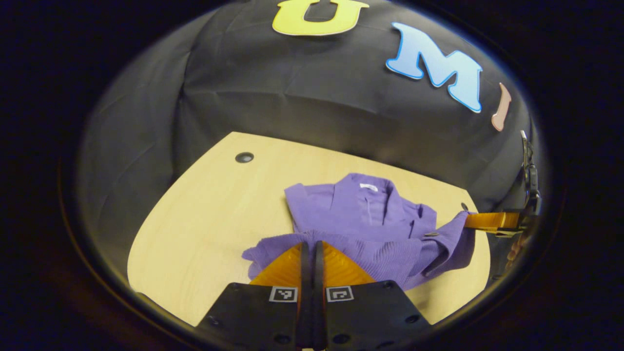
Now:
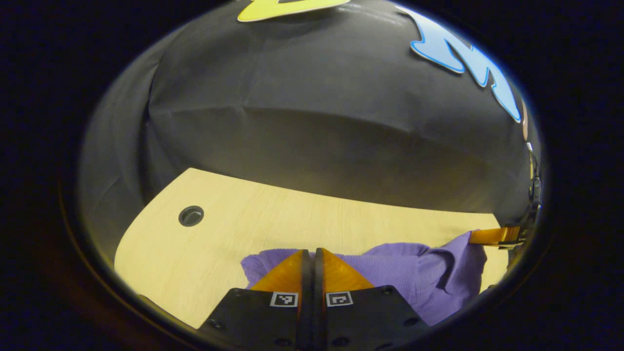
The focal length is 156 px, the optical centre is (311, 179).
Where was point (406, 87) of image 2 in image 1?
[377, 90]
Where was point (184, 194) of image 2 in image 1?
[235, 147]
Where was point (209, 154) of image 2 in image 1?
[252, 122]
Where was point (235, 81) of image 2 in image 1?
[279, 78]
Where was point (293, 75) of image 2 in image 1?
[316, 80]
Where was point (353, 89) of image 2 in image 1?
[348, 91]
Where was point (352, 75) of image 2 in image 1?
[348, 83]
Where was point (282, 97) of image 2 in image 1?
[309, 91]
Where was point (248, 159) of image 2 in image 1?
[283, 126]
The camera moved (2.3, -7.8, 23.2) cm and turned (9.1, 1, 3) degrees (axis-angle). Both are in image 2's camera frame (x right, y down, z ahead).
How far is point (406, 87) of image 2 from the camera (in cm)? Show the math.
Same point in image 1: (377, 90)
Lens distortion: too large to triangulate
Depth ~ 16.9 cm
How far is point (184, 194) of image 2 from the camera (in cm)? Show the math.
Same point in image 1: (235, 147)
Lens distortion: too large to triangulate
Depth ~ 27.6 cm
